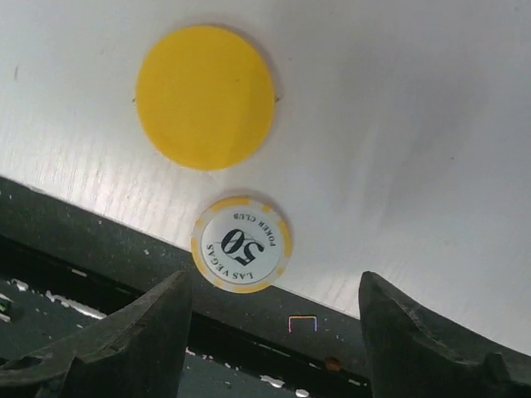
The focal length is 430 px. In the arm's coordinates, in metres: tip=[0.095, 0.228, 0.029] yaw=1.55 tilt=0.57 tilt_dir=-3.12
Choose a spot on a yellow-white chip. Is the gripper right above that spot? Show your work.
Yellow-white chip: at (243, 246)
Spot straight below the gripper: (277, 254)
Error right in the image ~ -0.013 m
Error up in the image ~ 0.004 m
Image right, in the arm's axes = (cos(yaw), sin(yaw)) = (cos(1.55), sin(1.55)) = (0.021, 1.000)
Image up, in the arm's axes = (-sin(yaw), cos(yaw)) = (-1.000, 0.021)
Move = error right * image right + error up * image up = -0.013 * (0.021, 1.000) + 0.004 * (-1.000, 0.021) = (-0.004, -0.013) m
Target = tip + move = (0.095, 0.228) + (-0.004, -0.013) = (0.091, 0.215) m
Distance to move = sqrt((-0.004)**2 + (-0.013)**2) = 0.014 m
Lined up (within 0.02 m)? 0.014 < 0.02, so yes
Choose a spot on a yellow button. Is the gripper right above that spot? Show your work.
Yellow button: at (205, 102)
Spot straight below the gripper: (277, 254)
Error right in the image ~ -0.025 m
Error up in the image ~ 0.058 m
Image right, in the arm's axes = (cos(yaw), sin(yaw)) = (cos(1.55), sin(1.55)) = (0.021, 1.000)
Image up, in the arm's axes = (-sin(yaw), cos(yaw)) = (-1.000, 0.021)
Move = error right * image right + error up * image up = -0.025 * (0.021, 1.000) + 0.058 * (-1.000, 0.021) = (-0.059, -0.024) m
Target = tip + move = (0.095, 0.228) + (-0.059, -0.024) = (0.036, 0.204) m
Distance to move = sqrt((-0.059)**2 + (-0.024)**2) = 0.064 m
Lined up (within 0.02 m)? 0.064 >= 0.02, so no
